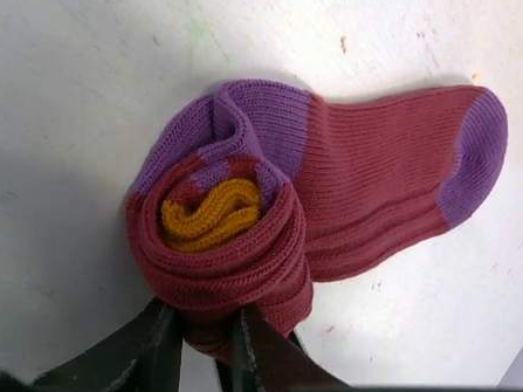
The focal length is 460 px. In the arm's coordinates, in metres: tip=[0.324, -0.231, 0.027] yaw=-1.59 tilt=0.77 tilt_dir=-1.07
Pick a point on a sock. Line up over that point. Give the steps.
Sock: pixel (362, 181)
Spot straight below the gripper: (208, 294)
Error right in the picture ≈ 0.082 m
Error up in the picture ≈ 0.017 m
Picture right, in the arm's axes = (cos(yaw), sin(yaw)) = (cos(-1.59), sin(-1.59)) = (-0.019, -1.000)
Picture up, in the arm's axes = (-sin(yaw), cos(yaw)) = (1.000, -0.019)
Move = error right × picture right + error up × picture up = 0.082 × (-0.019, -1.000) + 0.017 × (1.000, -0.019) = (0.015, -0.082) m
Goal = tip + move = (0.324, -0.231) + (0.015, -0.082) = (0.339, -0.313) m
Distance to move = √(0.015² + (-0.082)²) = 0.083 m
Lined up already (within 0.02 m)? 0.083 ≥ 0.02, so no
